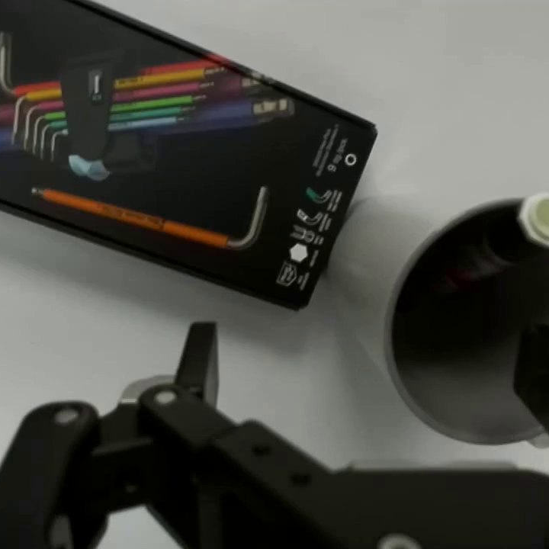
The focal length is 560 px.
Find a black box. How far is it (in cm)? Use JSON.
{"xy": [133, 152], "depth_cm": 24.4}
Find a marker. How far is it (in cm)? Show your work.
Position in the image: (537, 222)
Endpoints: (491, 223), (511, 267)
Span in pixels = sqrt((511 - 491)**2 + (267 - 223)**2) = 48 px
Actual span ~ 1.5 cm
Depth = focal length * actual span / span in pixels = 560 * 1.5 / 48 = 17.5 cm
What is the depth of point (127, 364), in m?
0.301
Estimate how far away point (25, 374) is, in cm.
29.6
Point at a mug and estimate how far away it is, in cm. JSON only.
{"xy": [377, 252], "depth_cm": 20.5}
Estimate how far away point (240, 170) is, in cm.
25.1
